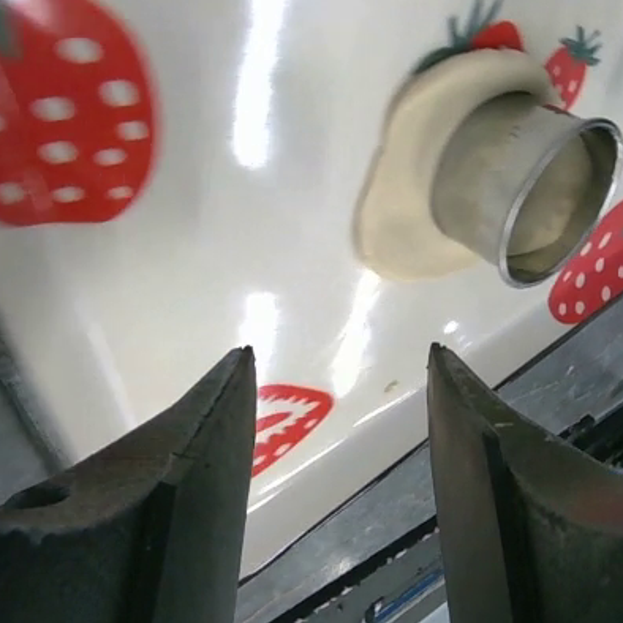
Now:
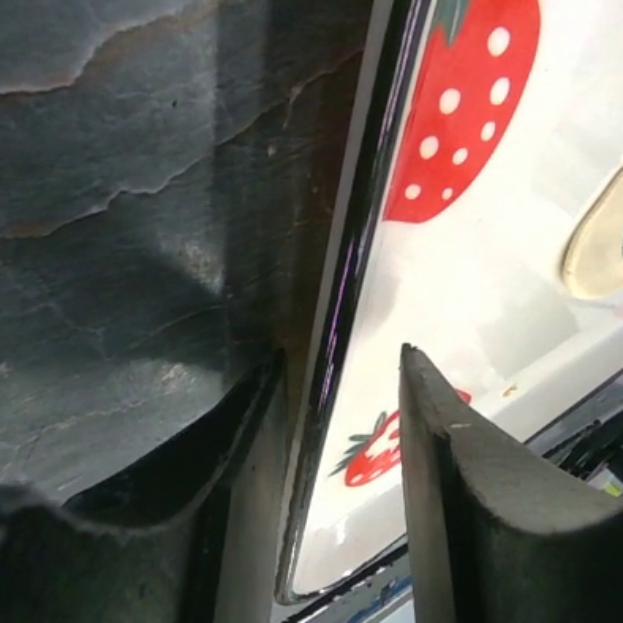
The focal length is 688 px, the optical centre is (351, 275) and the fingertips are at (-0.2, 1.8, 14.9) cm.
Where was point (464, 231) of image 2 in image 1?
[183, 224]
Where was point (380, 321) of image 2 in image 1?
[126, 324]
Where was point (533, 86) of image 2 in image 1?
[166, 83]
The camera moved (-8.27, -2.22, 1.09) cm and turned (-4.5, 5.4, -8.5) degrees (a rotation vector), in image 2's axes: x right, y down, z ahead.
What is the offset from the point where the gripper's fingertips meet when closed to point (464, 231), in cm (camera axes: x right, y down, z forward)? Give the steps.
Match in image 1: (183, 224)
Lens distortion: small
Without the rotation = (183, 224) rotated by (4.5, -5.4, 8.5) degrees = (124, 137)
Disparity in x = 124 - 464 = -340 px
Pixels from centre = 124 - 351 = -227 px
Depth = (focal length * move right - pixels from centre * move ahead) / disparity = (688 * (-8.27) - (-227) * 1.09) / (-340) = (-5689.76 - (-247.43)) / (-340) = -5442.33 / (-340) = 16.0 cm
Right of the camera = (x - centre x) * depth / focal length = (464 - 351) * 16.0 / 688 = 2.6 cm
Down from the camera = (y - centre y) * depth / focal length = (231 - 275) * 16.0 / 688 = -1.0 cm
Offset = (right, down, depth) - fingertips = (2.6, -1.0, 16.0) - (-0.2, 1.8, 14.9) = (2.8, -2.8, 1.1) cm
Would the fingertips close on that exact spot? no
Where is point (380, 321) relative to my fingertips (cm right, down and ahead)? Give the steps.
Match in image 1: (126, 324)
Lens distortion: small
Without the rotation = (126, 324) rotated by (4.5, -5.4, 8.5) degrees = (51, 231)
Disparity in x = 51 - 380 = -329 px
Pixels from centre = 51 - 351 = -300 px
Depth = (focal length * move right - pixels from centre * move ahead) / disparity = (688 * (-8.27) - (-300) * 1.09) / (-329) = (-5689.76 - (-327)) / (-329) = -5362.76 / (-329) = 16.3 cm
Right of the camera = (x - centre x) * depth / focal length = (380 - 351) * 16.3 / 688 = 0.7 cm
Down from the camera = (y - centre y) * depth / focal length = (321 - 275) * 16.3 / 688 = 1.1 cm
Offset = (right, down, depth) - fingertips = (0.7, 1.1, 16.3) - (-0.2, 1.8, 14.9) = (0.9, -0.7, 1.4) cm
Would the fingertips close on that exact spot? maybe
